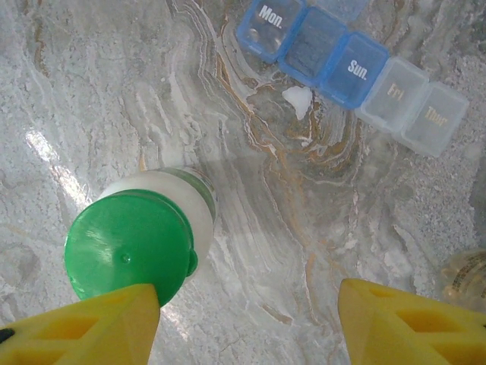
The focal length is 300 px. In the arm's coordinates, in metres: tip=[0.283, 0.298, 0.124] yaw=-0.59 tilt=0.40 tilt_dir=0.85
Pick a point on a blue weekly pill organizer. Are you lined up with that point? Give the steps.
Blue weekly pill organizer: pixel (335, 54)
Going straight down, the gripper lands at: (237, 228)
Gap right in the picture ≈ 0.059 m
Gap up in the picture ≈ 0.106 m
Picture right, in the arm's axes = (cos(yaw), sin(yaw)) = (cos(-0.59), sin(-0.59)) = (0.831, -0.556)
Picture up, in the arm's axes = (-sin(yaw), cos(yaw)) = (0.556, 0.831)
Move = gap right × picture right + gap up × picture up = 0.059 × (0.831, -0.556) + 0.106 × (0.556, 0.831) = (0.108, 0.055) m
Goal = tip + move = (0.283, 0.298) + (0.108, 0.055) = (0.391, 0.353) m
Length of the move = √(0.108² + 0.055²) = 0.121 m
Lined up (within 0.02 m)? 0.121 ≥ 0.02, so no
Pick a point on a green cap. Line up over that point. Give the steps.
Green cap: pixel (135, 245)
Going straight down, the gripper lands at: (237, 228)
Gap right in the picture ≈ -0.034 m
Gap up in the picture ≈ 0.017 m (as if seen from straight overhead; perspective puts the point's pixel below the landing spot)
Picture right, in the arm's axes = (cos(yaw), sin(yaw)) = (cos(-0.59), sin(-0.59)) = (0.831, -0.556)
Picture up, in the arm's axes = (-sin(yaw), cos(yaw)) = (0.556, 0.831)
Move = gap right × picture right + gap up × picture up = -0.034 × (0.831, -0.556) + 0.017 × (0.556, 0.831) = (-0.019, 0.033) m
Goal = tip + move = (0.283, 0.298) + (-0.019, 0.033) = (0.264, 0.331) m
Length of the move = √((-0.019)² + 0.033²) = 0.038 m
Lined up before the move (within 0.02 m)? 0.038 ≥ 0.02, so no
